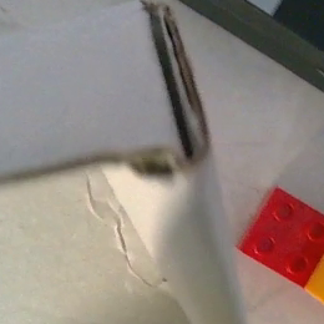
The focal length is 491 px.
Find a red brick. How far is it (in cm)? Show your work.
Position in the image: (286, 236)
Edges: (255, 217), (322, 256)
Size in the image = √((322 - 255)² + (256 - 217)²) = 78 px
True size ≈ 3.3 cm
Distance from the camera = focal length · true size / size in the image = 491 · 3.3 / 78 = 20.8 cm
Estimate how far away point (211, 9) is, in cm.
20.9
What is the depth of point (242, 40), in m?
0.224
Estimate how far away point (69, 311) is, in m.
0.210
